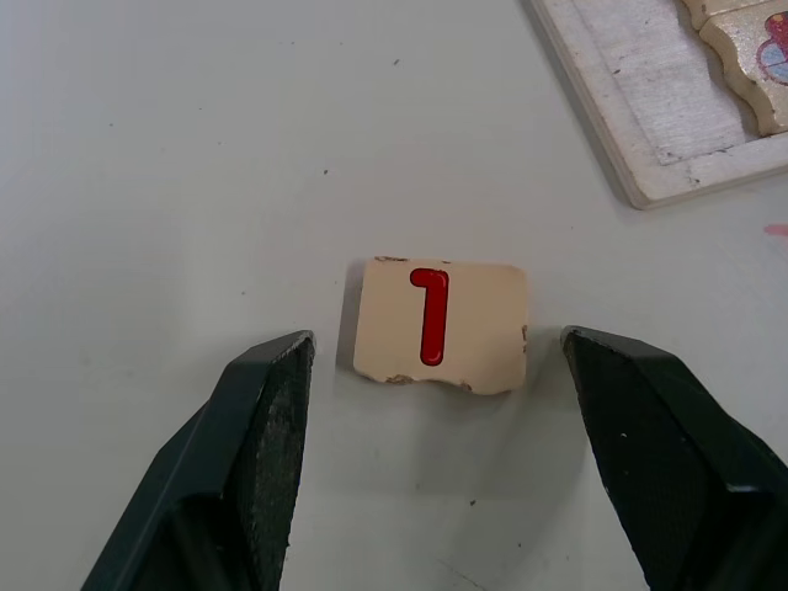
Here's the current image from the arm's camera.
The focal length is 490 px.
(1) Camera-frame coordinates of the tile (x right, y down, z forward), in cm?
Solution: (1.0, 0.6, 10.3)
